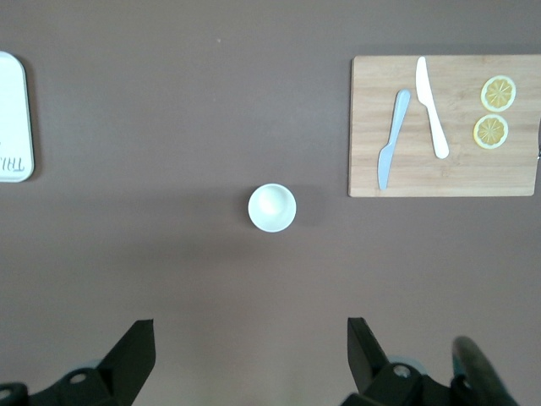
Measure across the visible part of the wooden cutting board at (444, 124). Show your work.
Actual size ≈ 23.8 cm
Endpoints: (444, 56), (445, 196)
Size in pixels = √((445 − 444)² + (196 − 56)²) = 140 px
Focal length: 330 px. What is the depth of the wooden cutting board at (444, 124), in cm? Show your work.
Distance = focal length × actual size / size in pixels = 330 × 23.8 / 140 = 56.1 cm
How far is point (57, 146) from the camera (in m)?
0.588
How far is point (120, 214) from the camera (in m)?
0.607
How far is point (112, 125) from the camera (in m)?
0.581
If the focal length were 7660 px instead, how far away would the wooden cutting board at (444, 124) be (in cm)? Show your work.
Distance = focal length × actual size / size in pixels = 7660 × 23.8 / 140 = 1302.2 cm
